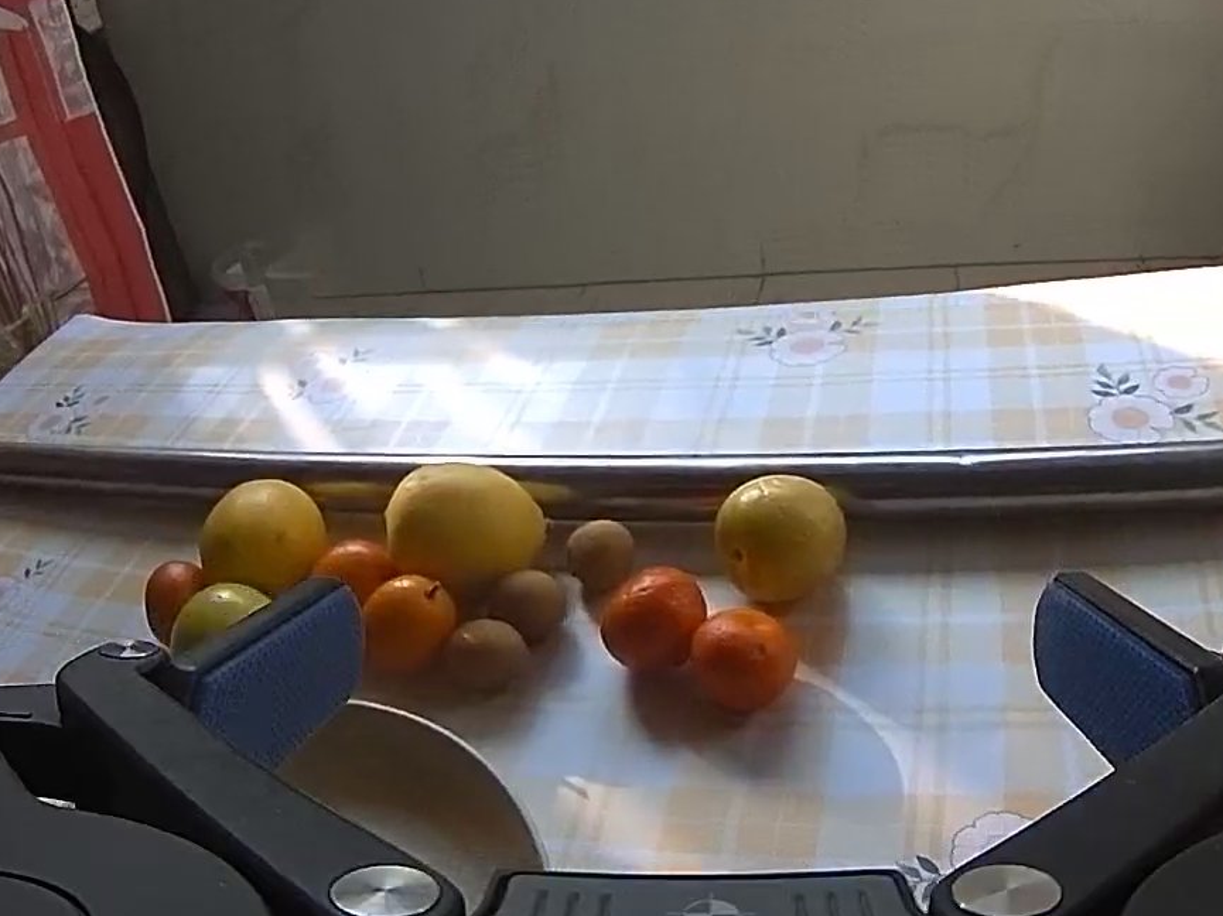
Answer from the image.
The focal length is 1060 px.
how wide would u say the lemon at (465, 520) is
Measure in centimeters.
About 6.2 cm.

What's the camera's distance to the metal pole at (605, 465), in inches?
About 17.0 in.

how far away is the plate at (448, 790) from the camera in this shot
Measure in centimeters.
About 31.1 cm.

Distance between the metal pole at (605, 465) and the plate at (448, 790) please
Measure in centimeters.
About 15.9 cm.

